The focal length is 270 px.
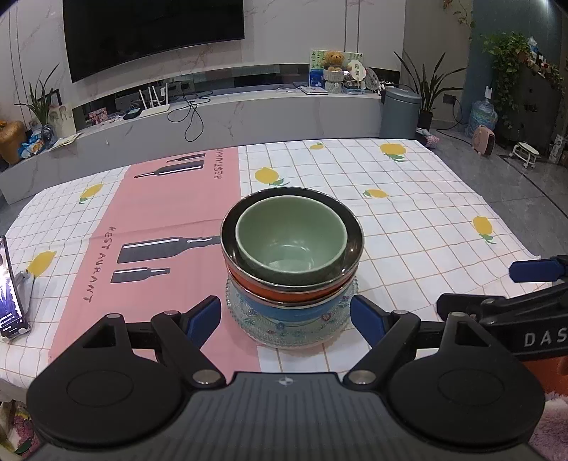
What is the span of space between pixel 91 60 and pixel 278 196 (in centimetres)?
188.3

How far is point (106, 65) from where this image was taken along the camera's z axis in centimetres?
115.9

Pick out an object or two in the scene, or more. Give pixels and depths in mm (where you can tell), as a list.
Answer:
- green bowl (291, 241): 270 mm
- phone (9, 287)
- clear patterned glass plate (295, 333)
- blue bowl (295, 312): 221 mm
- orange steel-rimmed bowl (284, 293): 200 mm
- pink runner (160, 231): 416 mm

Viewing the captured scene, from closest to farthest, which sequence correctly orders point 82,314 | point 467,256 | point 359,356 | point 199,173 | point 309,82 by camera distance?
point 359,356 < point 82,314 < point 467,256 < point 199,173 < point 309,82

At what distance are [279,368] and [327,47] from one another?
1.938m

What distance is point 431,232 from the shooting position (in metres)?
0.406

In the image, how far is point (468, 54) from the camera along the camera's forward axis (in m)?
1.522

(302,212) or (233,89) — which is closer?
(302,212)

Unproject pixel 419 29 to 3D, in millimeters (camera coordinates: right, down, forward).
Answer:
(1057, -1628, 1389)

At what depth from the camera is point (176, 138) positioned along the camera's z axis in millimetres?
1484

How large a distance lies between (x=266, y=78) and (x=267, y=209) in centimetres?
176.8

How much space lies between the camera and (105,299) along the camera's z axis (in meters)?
0.310

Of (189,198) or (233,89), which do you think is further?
(233,89)

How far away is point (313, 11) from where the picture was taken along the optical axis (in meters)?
1.285

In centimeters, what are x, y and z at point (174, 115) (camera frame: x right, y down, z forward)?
(-66.6, -73.3, 138.5)

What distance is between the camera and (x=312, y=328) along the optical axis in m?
0.267

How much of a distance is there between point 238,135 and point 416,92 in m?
1.416

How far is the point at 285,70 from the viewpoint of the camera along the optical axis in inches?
63.58
